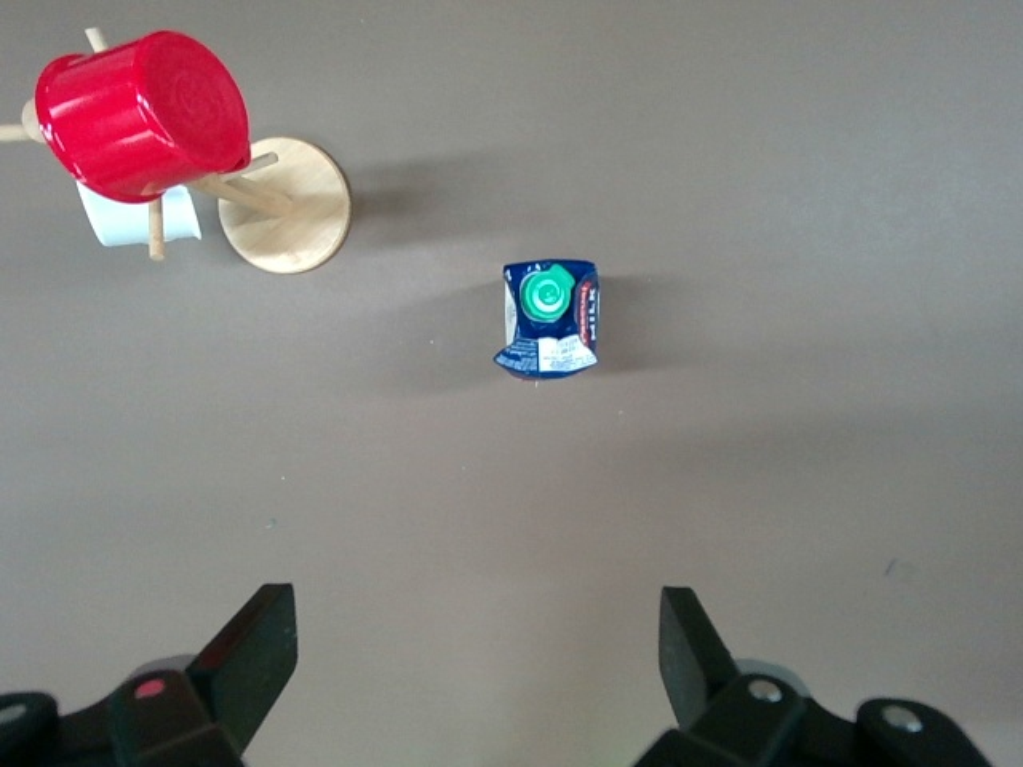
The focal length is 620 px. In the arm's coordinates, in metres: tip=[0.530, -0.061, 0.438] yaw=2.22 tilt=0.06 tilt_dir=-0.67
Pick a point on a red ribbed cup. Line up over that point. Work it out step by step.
Red ribbed cup: pixel (146, 114)
Spot straight below the gripper: (531, 408)
Gap right in the picture ≈ -0.164 m
Gap up in the picture ≈ 0.179 m
Picture right, in the arm's axes = (cos(yaw), sin(yaw)) = (cos(2.22), sin(2.22)) = (-0.605, 0.797)
Picture up, in the arm's axes = (-sin(yaw), cos(yaw)) = (-0.797, -0.605)
Move = gap right * picture right + gap up * picture up = -0.164 * (-0.605, 0.797) + 0.179 * (-0.797, -0.605) = (-0.043, -0.239) m
New position = tip + move = (0.530, -0.061) + (-0.043, -0.239) = (0.487, -0.300) m
Distance to move = sqrt((-0.043)^2 + (-0.239)^2) = 0.243 m
Lined up already (within 0.02 m)? 0.243 >= 0.02, so no
